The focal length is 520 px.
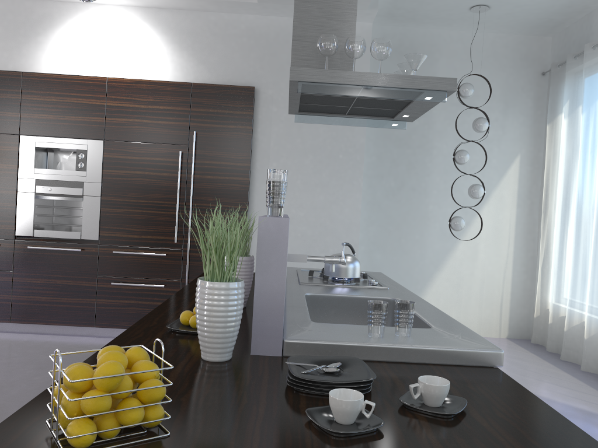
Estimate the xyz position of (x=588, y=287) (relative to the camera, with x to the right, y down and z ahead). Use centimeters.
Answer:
(271, 59, 485)

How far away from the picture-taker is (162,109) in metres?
4.94

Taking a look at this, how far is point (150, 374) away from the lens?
41.9 inches

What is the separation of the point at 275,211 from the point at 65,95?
4027 millimetres

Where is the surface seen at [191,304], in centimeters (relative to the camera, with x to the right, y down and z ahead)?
(-51, 38, 247)

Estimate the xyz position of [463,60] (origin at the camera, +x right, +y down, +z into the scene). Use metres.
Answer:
(1.89, -1.88, 5.93)

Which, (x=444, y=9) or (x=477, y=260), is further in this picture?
(x=477, y=260)

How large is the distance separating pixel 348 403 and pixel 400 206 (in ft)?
16.3

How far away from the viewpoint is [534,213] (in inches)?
236

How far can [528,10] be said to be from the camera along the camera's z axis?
206 inches

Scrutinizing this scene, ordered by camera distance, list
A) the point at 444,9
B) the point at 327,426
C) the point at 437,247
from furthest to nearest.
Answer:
1. the point at 437,247
2. the point at 444,9
3. the point at 327,426

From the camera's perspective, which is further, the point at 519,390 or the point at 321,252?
the point at 321,252

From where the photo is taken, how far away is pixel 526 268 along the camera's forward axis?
19.7 feet

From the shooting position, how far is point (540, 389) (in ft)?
13.8

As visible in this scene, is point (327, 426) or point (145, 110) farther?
point (145, 110)

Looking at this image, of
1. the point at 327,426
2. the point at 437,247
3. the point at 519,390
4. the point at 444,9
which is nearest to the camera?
the point at 327,426

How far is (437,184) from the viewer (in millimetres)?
5955

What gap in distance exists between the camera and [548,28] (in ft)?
18.7

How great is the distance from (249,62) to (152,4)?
1044 mm

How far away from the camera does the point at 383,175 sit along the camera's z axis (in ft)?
19.5

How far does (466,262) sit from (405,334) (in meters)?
4.48

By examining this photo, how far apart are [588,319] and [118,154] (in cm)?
464

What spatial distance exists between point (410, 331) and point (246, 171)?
11.2 ft
